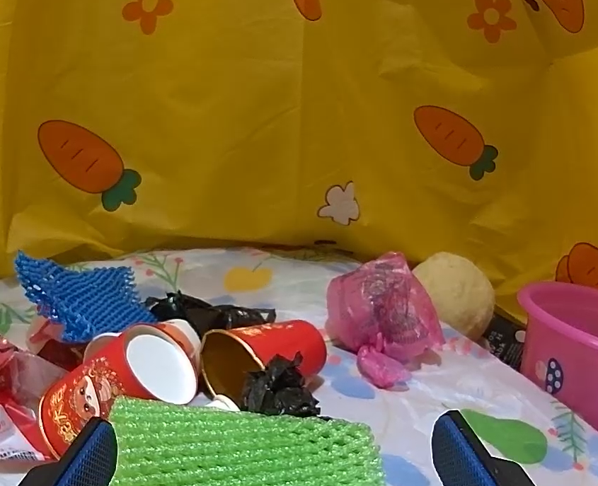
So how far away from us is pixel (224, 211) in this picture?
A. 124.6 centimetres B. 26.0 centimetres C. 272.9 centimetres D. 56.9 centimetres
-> D. 56.9 centimetres
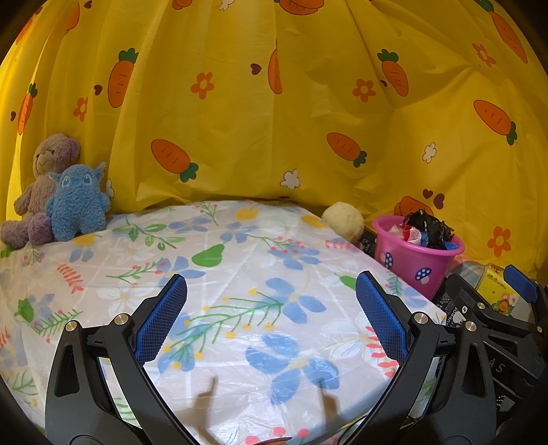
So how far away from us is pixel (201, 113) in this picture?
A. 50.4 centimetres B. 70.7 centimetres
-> A. 50.4 centimetres
